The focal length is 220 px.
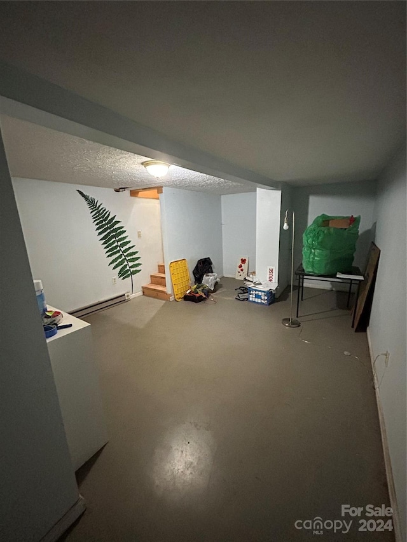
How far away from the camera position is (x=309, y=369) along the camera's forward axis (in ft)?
7.09

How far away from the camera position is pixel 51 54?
752mm

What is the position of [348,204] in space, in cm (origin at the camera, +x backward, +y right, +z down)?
(-389, 257, -117)

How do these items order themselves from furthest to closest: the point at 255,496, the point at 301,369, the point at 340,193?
the point at 340,193
the point at 301,369
the point at 255,496

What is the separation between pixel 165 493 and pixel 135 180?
127 inches

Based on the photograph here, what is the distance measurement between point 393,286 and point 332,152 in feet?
4.10

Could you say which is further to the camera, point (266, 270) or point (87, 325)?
point (266, 270)

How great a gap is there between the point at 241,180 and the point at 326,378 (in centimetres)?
226

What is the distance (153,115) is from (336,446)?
232cm

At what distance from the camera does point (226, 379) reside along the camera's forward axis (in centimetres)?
207

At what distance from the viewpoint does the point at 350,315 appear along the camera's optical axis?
3221mm

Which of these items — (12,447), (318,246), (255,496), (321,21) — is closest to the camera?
(321,21)

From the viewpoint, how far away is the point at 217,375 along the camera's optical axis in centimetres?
212

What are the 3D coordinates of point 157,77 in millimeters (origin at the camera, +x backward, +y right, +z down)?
(-867, -182, -765)

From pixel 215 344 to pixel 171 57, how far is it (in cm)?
250

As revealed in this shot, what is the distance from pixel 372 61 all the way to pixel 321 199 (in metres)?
3.71

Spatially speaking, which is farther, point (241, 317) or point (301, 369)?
point (241, 317)

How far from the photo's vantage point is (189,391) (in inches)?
76.9

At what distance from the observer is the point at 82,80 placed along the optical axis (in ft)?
2.94

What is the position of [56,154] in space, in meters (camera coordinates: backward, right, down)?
(-1.87, -1.25, -0.99)

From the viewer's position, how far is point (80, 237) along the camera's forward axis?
3.54 meters

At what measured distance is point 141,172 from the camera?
2.59 m

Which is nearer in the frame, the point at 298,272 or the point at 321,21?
the point at 321,21
